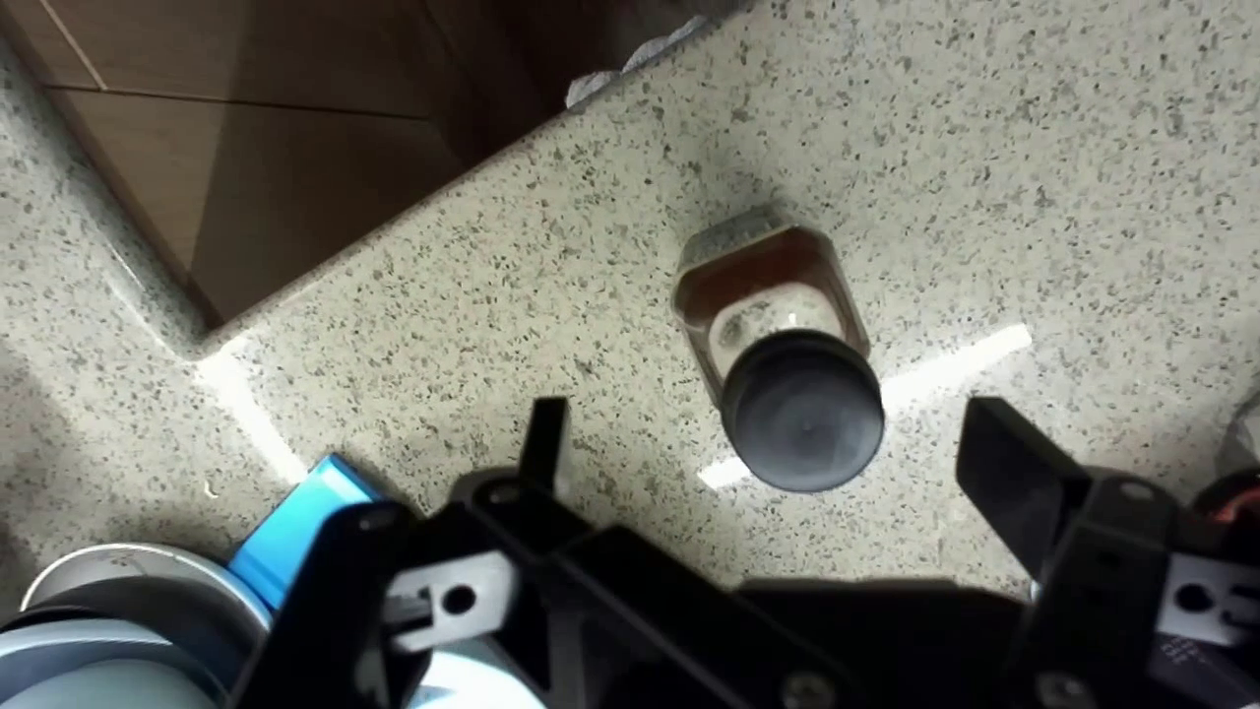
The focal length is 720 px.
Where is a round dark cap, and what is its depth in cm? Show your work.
Pixel: (802, 410)
Endpoints: (786, 331), (817, 491)
Span in pixels = √((817 - 786)² + (491 - 331)²) = 163 px
Actual span ≈ 4.1 cm
Distance = focal length · actual span / span in pixels = 720 · 4.1 / 163 = 18.1 cm
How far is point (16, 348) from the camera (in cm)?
43.4
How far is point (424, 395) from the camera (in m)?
0.420
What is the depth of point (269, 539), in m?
0.448
